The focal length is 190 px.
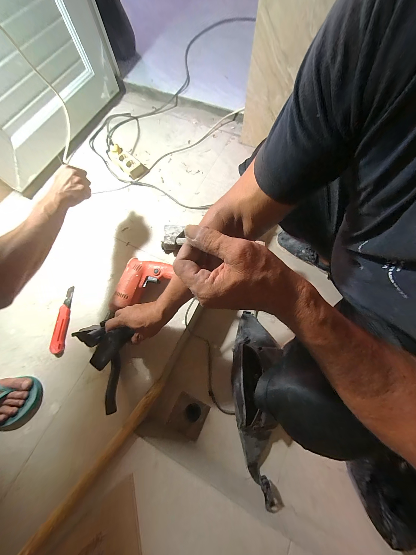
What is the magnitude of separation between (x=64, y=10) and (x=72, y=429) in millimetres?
1140

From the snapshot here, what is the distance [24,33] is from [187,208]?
641 millimetres

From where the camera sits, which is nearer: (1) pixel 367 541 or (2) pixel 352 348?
(2) pixel 352 348

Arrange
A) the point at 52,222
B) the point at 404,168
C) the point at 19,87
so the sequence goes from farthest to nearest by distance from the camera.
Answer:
the point at 19,87
the point at 52,222
the point at 404,168

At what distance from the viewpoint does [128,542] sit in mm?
412

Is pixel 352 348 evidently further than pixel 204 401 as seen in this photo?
No

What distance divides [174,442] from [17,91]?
107.9 centimetres

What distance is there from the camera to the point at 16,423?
48.0cm

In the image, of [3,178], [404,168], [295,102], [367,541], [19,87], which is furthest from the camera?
[3,178]

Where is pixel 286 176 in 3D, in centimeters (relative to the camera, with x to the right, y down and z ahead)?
(8.9, -11.4, 21.9)

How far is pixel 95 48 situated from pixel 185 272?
972mm

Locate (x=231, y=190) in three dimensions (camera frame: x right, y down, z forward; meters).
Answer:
(0.037, -0.139, 0.308)

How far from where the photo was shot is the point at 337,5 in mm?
144

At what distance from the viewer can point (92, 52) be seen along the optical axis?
25.97 inches

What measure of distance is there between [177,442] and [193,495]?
108 millimetres

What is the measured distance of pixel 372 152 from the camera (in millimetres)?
169

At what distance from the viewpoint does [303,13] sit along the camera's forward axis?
0.45 metres

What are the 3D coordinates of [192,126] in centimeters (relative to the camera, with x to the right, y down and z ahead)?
(-6.6, -63.2, 80.8)

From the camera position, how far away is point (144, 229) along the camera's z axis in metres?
0.66

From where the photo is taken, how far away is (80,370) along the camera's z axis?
52.6 centimetres

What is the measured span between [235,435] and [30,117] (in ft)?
3.88

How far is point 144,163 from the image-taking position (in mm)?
738
